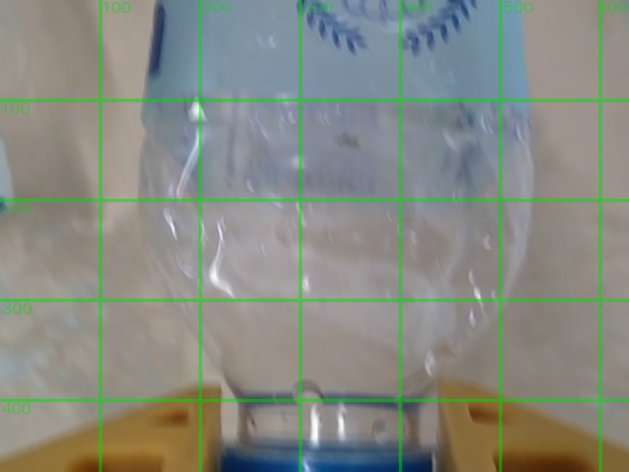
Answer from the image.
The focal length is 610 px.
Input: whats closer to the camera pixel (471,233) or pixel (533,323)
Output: Pixel (471,233)
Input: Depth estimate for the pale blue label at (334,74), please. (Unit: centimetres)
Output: About 8.1 cm
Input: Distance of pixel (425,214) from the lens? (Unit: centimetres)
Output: About 8.2 cm
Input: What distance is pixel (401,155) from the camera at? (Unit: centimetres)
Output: About 8.1 cm
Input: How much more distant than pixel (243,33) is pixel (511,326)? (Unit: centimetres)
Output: About 19.8 cm
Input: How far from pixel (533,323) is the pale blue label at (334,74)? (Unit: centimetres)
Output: About 23.7 cm
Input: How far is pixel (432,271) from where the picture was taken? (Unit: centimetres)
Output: About 8.3 cm
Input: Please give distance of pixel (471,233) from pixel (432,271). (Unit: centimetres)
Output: About 0.8 cm
